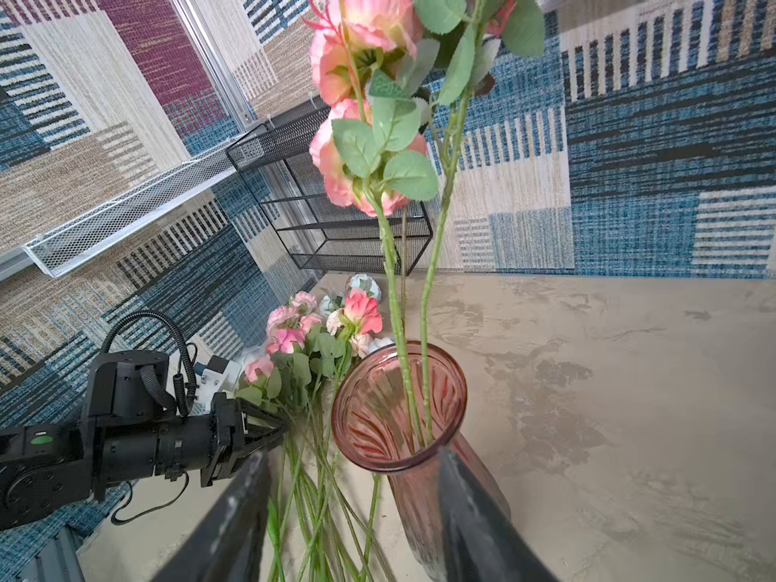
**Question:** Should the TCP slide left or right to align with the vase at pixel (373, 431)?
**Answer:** right

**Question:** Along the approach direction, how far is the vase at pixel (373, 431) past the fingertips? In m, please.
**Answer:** 0.118m

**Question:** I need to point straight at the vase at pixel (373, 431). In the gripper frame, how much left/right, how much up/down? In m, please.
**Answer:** 0.018m right, 0.120m down

